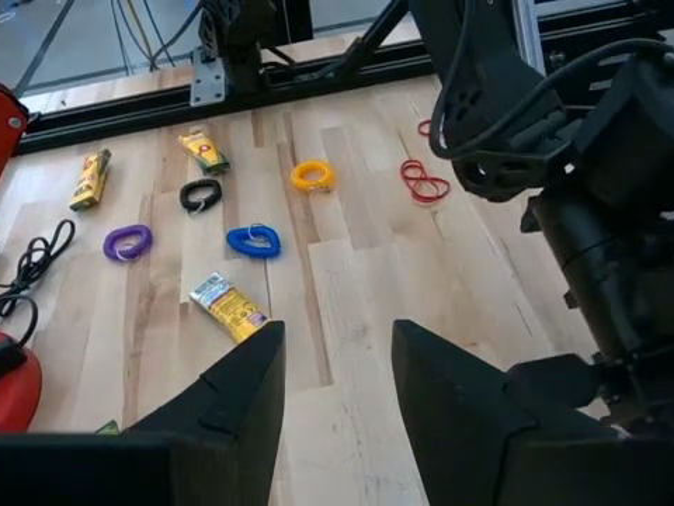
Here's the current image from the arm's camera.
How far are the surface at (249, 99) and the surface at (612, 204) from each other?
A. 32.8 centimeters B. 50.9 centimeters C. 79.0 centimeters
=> B
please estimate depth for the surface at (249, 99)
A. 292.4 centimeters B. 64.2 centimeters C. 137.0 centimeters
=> B
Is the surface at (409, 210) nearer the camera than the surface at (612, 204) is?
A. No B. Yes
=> A
